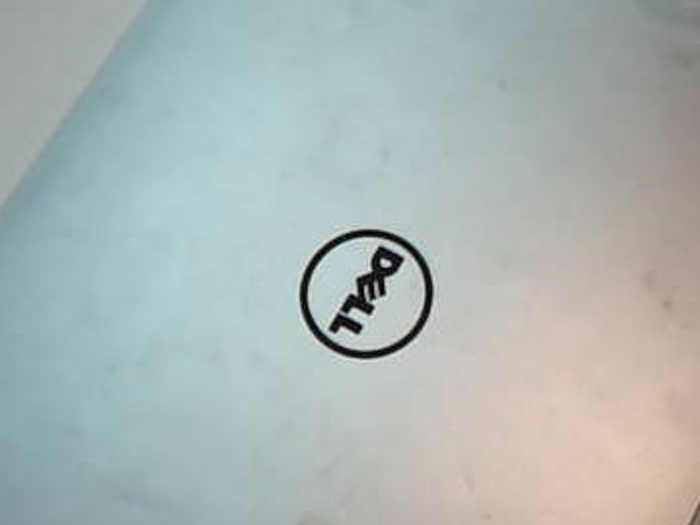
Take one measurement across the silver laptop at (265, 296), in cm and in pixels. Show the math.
Real size ~ 22.4 cm
Opposite edges: (28, 175), (691, 514)
Apparent size = sqrt((691 - 28)**2 + (514 - 175)**2) = 745 px
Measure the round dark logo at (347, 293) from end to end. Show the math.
Real size ~ 3.9 cm
Opposite edges: (300, 293), (431, 293)
Apparent size = 431 - 300 = 131 px
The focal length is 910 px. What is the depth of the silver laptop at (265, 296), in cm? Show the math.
Depth = focal length * real size / apparent size = 910 * 22.4 / 745 = 27.4 cm
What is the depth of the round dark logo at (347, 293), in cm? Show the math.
Depth = focal length * real size / apparent size = 910 * 3.9 / 131 = 27.1 cm
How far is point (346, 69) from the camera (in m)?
0.291
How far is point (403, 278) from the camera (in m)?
0.274
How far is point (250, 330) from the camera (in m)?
0.272
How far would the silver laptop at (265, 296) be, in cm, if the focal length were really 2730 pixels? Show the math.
Depth = focal length * real size / apparent size = 2730 * 22.4 / 745 = 82.1 cm
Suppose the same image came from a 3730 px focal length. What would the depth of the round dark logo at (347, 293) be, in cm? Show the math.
Depth = focal length * real size / apparent size = 3730 * 3.9 / 131 = 111.0 cm
